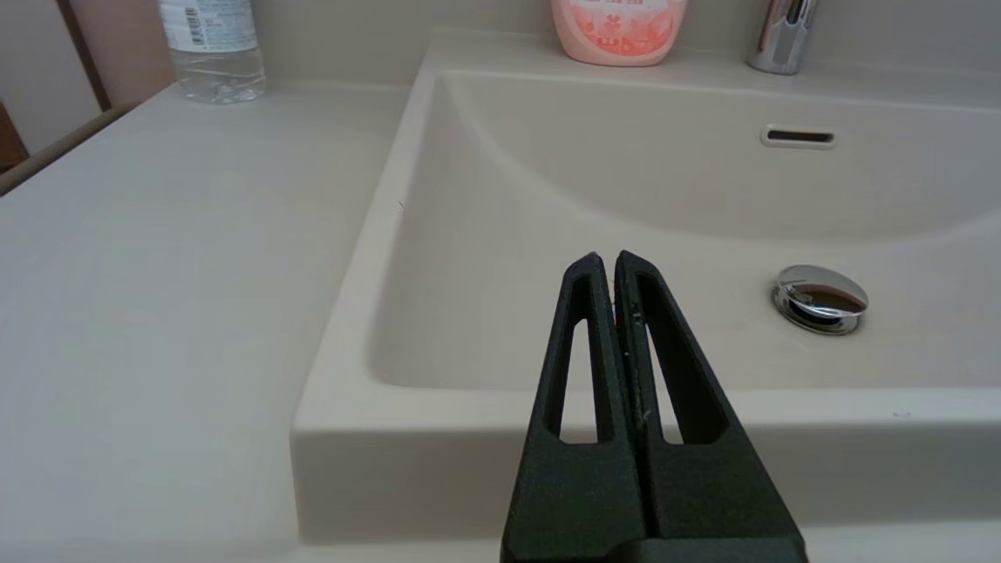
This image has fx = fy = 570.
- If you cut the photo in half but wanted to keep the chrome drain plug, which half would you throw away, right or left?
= left
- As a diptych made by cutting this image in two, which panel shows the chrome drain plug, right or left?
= right
